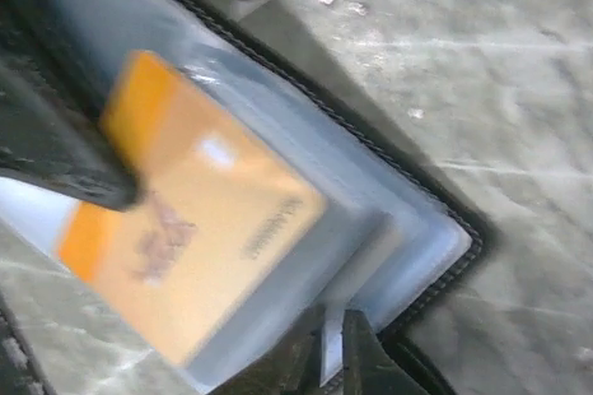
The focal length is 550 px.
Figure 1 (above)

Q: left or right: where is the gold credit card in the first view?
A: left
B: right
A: A: left
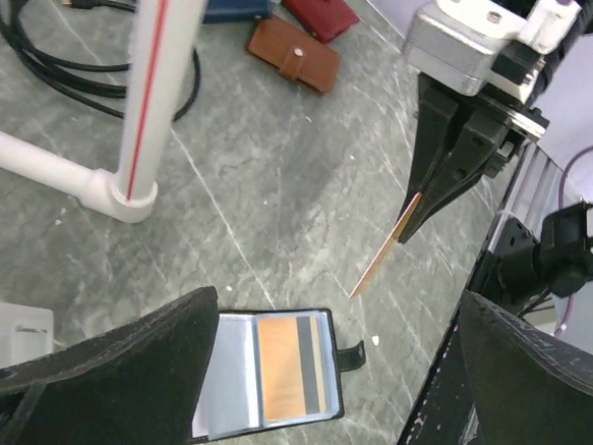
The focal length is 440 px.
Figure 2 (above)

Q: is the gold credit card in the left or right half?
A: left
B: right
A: B: right
